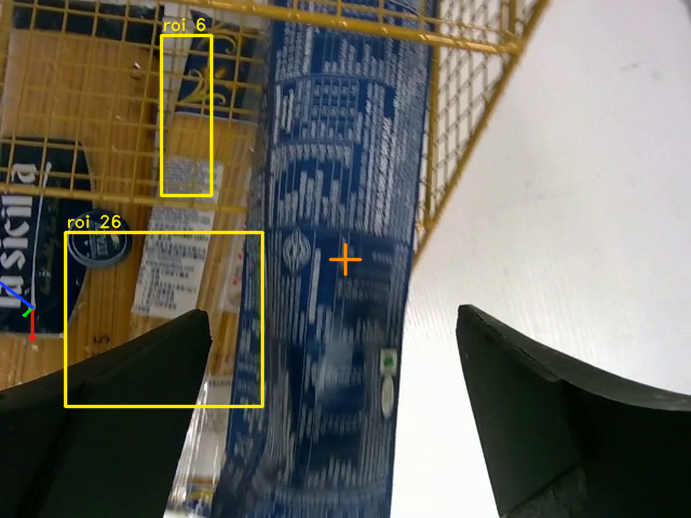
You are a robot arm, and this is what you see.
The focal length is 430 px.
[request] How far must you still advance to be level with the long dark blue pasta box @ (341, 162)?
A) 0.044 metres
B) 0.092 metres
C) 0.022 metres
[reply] A)
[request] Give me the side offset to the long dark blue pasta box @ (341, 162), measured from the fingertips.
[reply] Right by 0.003 metres.
